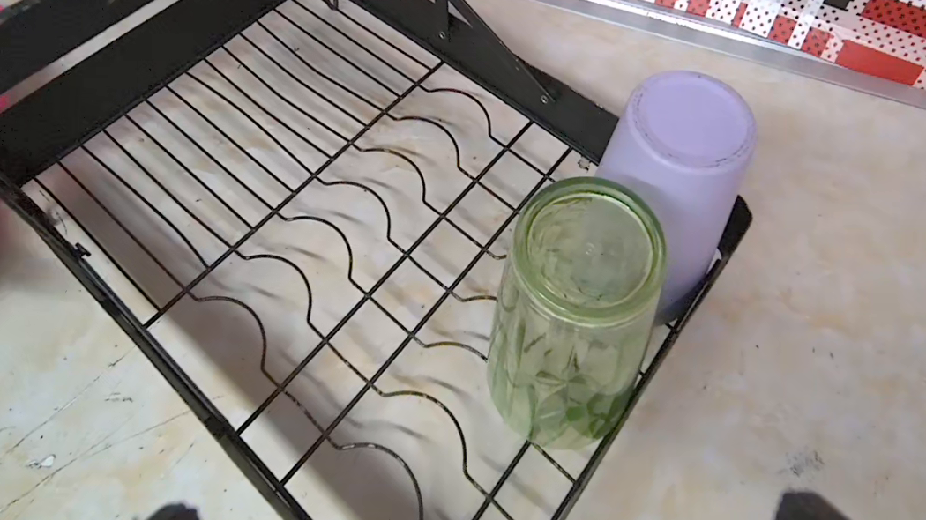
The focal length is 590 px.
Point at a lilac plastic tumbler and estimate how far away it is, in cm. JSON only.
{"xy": [679, 154], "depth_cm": 27.6}
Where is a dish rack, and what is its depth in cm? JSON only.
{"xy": [273, 147], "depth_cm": 44.0}
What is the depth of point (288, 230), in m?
0.405
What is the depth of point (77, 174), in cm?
42.5
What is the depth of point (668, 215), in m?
0.289
